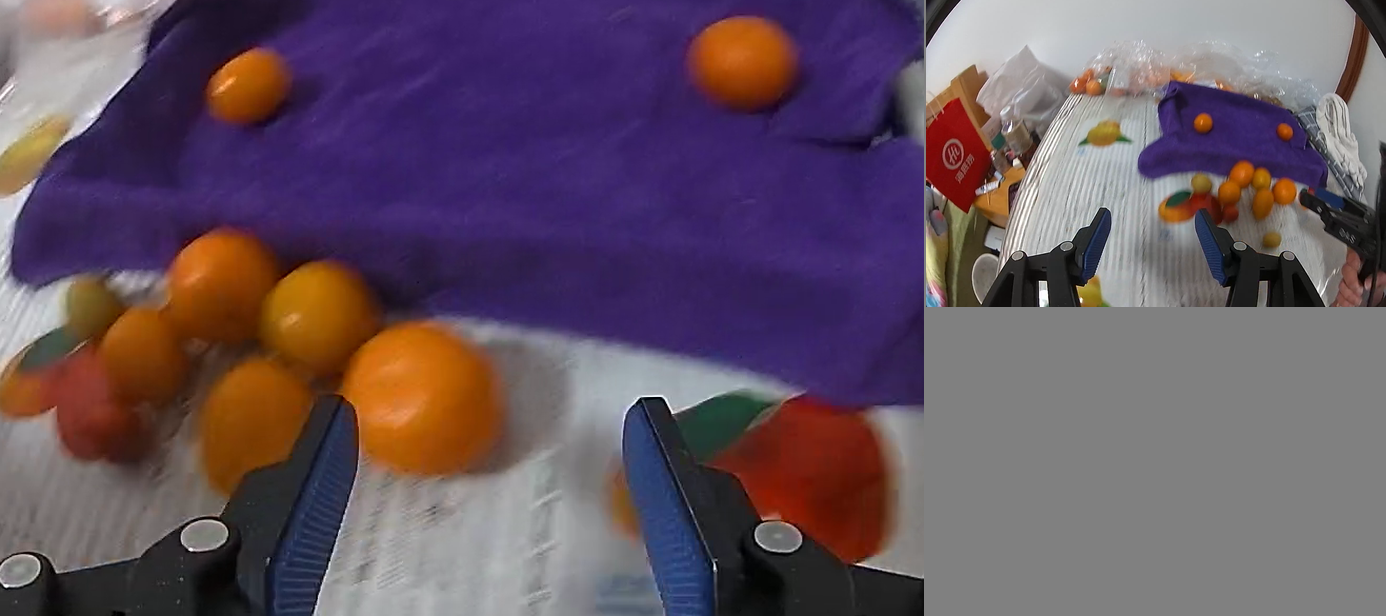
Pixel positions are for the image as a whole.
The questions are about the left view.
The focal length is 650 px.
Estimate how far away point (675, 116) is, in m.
0.245
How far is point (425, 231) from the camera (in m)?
0.183
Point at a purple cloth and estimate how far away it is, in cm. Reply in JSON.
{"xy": [532, 141], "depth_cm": 24.6}
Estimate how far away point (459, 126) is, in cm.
25.7
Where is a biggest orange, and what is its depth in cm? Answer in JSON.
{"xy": [423, 399], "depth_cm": 15.3}
